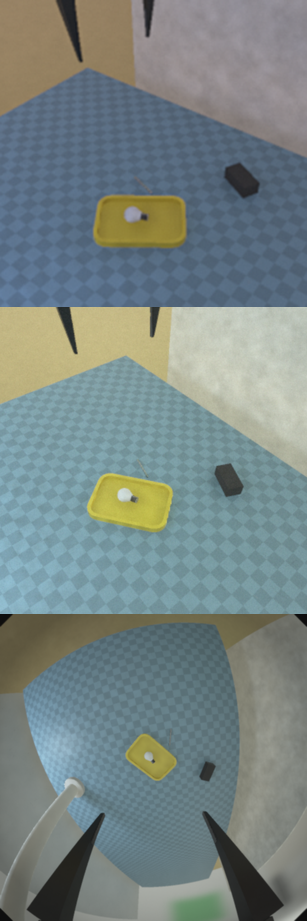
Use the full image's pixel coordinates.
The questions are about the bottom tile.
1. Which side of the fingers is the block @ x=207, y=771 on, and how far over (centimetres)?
Right: 18.0 cm.
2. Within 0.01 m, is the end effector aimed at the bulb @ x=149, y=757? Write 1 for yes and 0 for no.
0
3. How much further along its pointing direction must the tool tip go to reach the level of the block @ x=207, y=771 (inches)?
10.6 in.
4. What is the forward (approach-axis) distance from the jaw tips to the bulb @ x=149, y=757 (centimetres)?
26.4 cm.
